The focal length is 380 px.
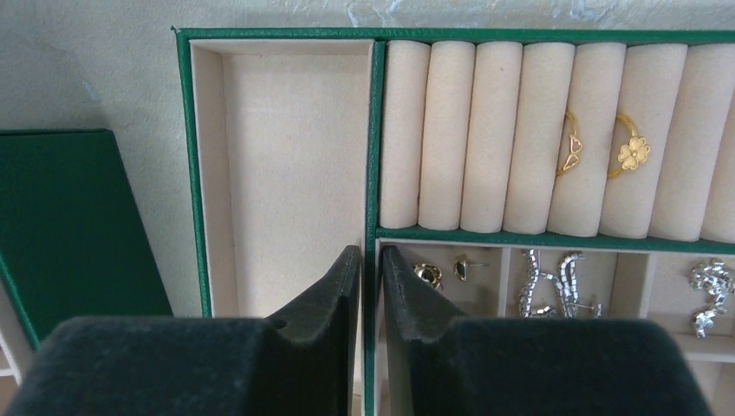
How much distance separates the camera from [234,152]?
0.151 metres

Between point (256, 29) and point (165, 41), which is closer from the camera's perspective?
point (256, 29)

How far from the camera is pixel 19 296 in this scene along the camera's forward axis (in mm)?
111

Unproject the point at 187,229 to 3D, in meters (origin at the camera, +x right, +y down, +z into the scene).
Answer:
(-0.082, 0.006, 0.164)

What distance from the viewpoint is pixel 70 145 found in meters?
0.136

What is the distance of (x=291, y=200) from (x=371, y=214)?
0.039 meters

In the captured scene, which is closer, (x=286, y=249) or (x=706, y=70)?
(x=706, y=70)

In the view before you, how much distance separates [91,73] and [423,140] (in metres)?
0.138

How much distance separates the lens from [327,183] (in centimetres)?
15.0

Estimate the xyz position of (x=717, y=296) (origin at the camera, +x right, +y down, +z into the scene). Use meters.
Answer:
(0.135, 0.032, 0.147)

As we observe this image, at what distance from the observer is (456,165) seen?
0.128 meters

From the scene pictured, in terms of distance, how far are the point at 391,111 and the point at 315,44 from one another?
0.111 feet

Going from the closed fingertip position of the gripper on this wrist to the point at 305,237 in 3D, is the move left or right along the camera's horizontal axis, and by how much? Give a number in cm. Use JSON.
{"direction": "left", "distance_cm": 2.7}

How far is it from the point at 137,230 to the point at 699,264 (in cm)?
23.1

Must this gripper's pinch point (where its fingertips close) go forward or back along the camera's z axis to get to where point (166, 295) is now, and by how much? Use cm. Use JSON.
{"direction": "forward", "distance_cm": 2.3}

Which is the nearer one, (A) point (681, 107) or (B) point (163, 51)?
(A) point (681, 107)

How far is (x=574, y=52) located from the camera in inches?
4.74

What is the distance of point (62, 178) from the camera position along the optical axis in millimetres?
131

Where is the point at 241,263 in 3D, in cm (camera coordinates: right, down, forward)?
(-5.7, 2.1, 16.1)

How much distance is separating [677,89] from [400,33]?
9.1 cm

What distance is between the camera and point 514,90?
0.122 m

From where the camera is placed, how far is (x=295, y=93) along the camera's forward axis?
14.3cm

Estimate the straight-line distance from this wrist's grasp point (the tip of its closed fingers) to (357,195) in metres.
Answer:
0.023

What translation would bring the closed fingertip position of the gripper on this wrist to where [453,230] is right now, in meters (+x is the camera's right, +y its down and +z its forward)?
(0.030, -0.009, -0.016)
